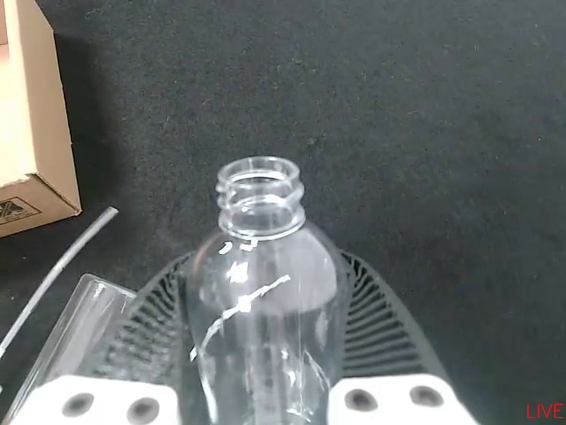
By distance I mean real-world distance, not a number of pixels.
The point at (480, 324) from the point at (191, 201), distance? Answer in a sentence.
The distance of the point at (480, 324) from the point at (191, 201) is about 6.9 in.
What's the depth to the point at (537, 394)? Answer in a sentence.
The range from the camera to the point at (537, 394) is 7.9 in.
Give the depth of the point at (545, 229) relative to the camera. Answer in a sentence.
Seen from the camera, the point at (545, 229) lies at a depth of 9.1 in.
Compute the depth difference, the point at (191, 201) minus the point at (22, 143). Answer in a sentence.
The range offset of the point at (191, 201) beyond the point at (22, 143) is 1.7 in.
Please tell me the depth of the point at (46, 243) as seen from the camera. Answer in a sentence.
The camera sees the point at (46, 243) at a depth of 9.2 in.
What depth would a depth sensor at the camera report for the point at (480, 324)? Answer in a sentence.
The z-distance from the camera to the point at (480, 324) is 8.4 in.
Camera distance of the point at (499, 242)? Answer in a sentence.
The point at (499, 242) has a depth from the camera of 9.0 in.
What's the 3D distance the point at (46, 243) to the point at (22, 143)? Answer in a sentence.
The point at (22, 143) lies at a distance from the point at (46, 243) of about 2.5 in.
